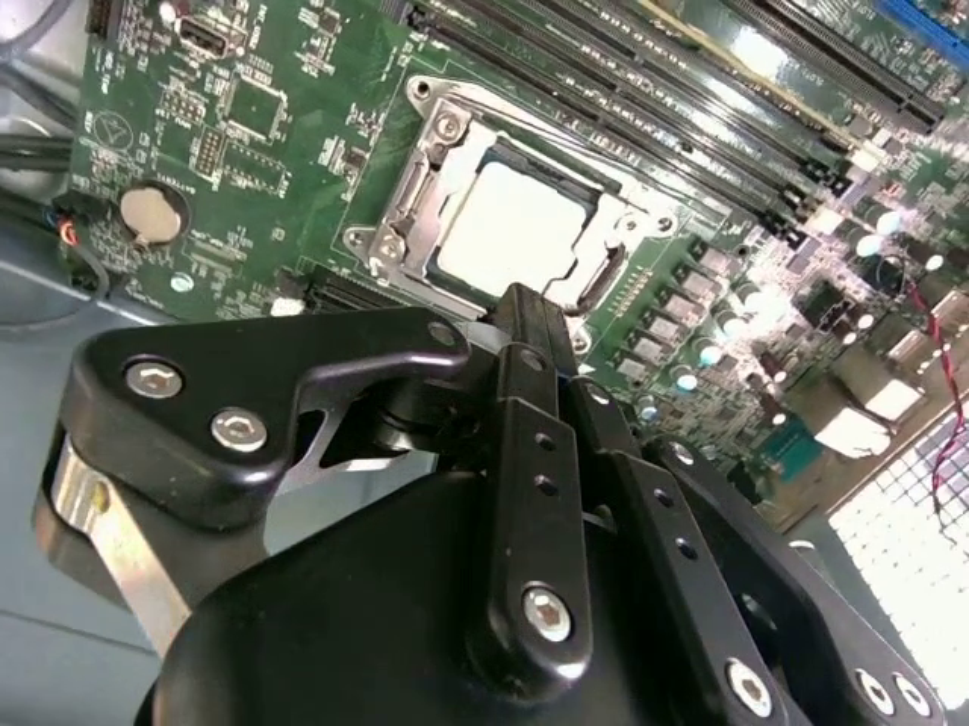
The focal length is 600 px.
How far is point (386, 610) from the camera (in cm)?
6.3
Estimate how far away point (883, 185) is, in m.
0.20
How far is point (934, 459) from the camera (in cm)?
20.8
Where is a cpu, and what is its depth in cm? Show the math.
Location: (514, 227)
Edges: (460, 210), (568, 266)
Span in pixels = sqrt((568 - 460)^2 + (266 - 210)^2) = 122 px
Actual span ≈ 4.3 cm
Distance from the camera = focal length * actual span / span in pixels = 600 * 4.3 / 122 = 21.1 cm
